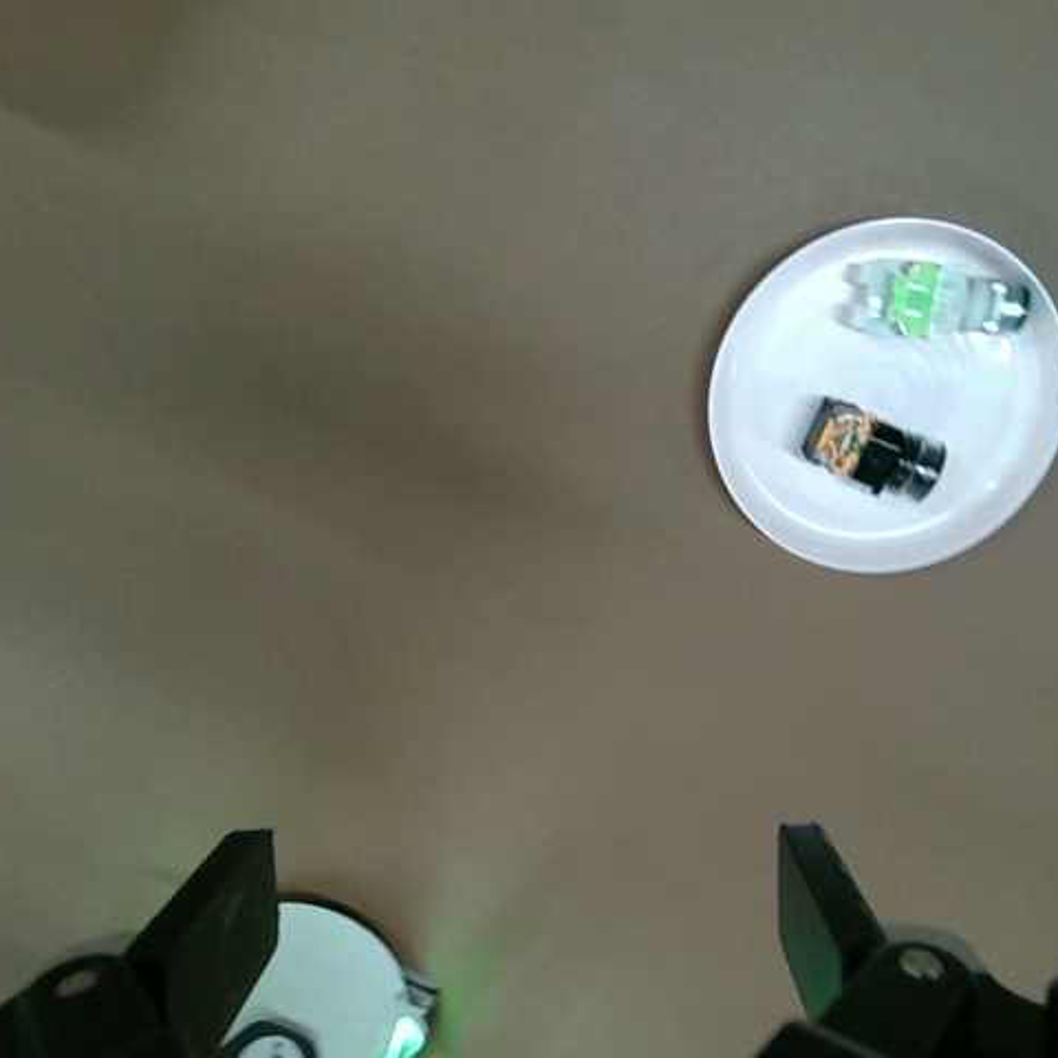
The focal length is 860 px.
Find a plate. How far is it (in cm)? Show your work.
Position in the image: (990, 395)
Opposite edges: (890, 219), (890, 571)
Span in pixels = 571 - 219 = 352 px
Real span ~ 18.6 cm
Distance from the camera = focal length * real span / span in pixels = 860 * 18.6 / 352 = 45.4 cm
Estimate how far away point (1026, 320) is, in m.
0.415
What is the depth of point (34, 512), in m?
0.508
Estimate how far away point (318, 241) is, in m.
0.448
